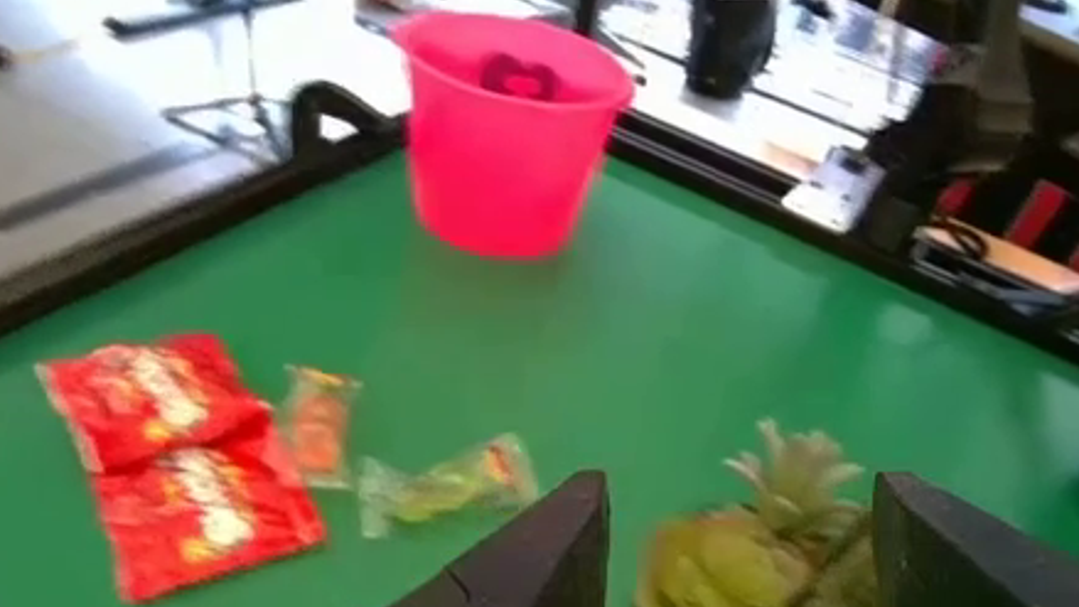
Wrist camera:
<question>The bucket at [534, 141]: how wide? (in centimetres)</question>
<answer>about 12.3 cm</answer>
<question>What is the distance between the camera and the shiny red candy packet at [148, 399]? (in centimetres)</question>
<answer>about 35.8 cm</answer>
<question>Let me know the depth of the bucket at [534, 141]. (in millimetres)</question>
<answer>about 467 mm</answer>
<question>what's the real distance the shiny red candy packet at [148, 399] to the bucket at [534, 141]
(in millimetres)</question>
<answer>about 244 mm</answer>
